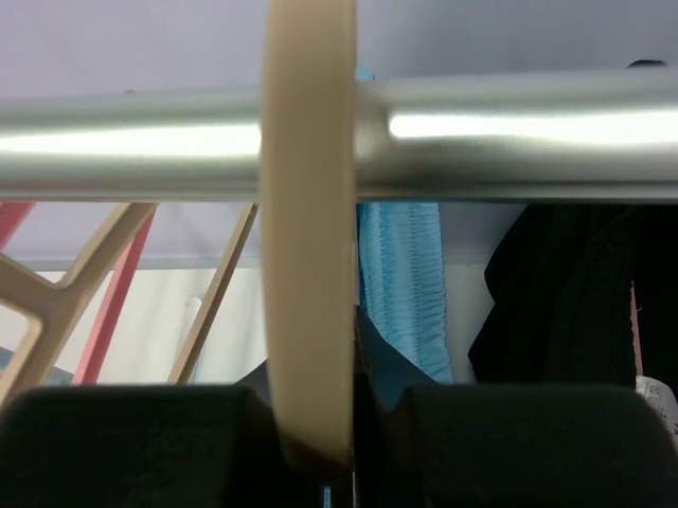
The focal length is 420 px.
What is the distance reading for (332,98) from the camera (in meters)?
0.051

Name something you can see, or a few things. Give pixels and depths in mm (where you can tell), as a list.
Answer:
- beige hanger hook [307,264]
- blue shorts [400,287]: 204 mm
- black shorts [572,296]: 223 mm

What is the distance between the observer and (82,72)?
395 millimetres

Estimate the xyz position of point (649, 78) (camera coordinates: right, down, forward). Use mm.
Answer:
(47, -27, 62)

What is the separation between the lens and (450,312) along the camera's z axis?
0.585m

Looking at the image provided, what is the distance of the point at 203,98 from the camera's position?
7.3 centimetres

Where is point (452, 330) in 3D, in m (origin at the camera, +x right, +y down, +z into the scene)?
(0.151, 0.099, 0.571)

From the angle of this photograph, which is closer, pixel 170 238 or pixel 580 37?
pixel 580 37

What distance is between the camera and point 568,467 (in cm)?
2.9

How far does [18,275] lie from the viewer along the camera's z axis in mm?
158

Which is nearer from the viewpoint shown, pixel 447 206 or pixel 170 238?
pixel 447 206

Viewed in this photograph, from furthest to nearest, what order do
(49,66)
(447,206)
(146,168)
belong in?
(447,206)
(49,66)
(146,168)

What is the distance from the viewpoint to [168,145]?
7.1 centimetres

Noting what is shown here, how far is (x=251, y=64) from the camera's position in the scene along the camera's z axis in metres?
0.377

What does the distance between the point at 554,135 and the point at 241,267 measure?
651 millimetres

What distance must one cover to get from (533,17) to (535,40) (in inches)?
0.86
